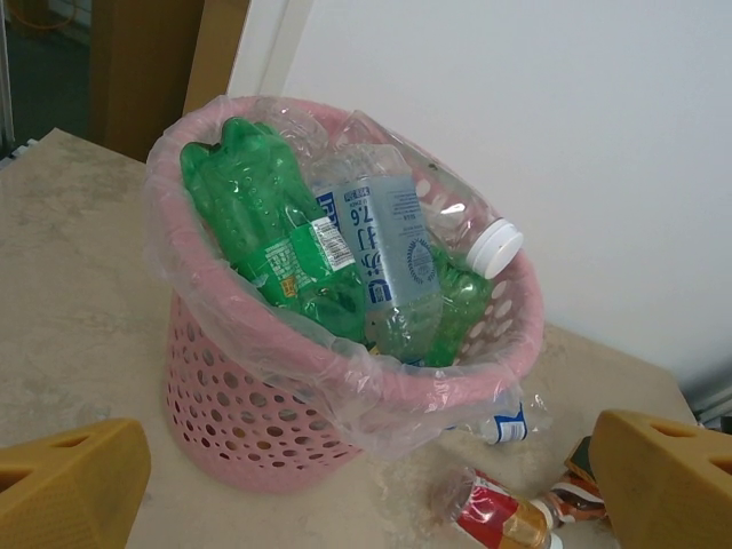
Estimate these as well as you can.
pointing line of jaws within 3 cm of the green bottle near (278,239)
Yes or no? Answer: No.
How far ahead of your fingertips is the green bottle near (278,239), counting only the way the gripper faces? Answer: 144 mm.
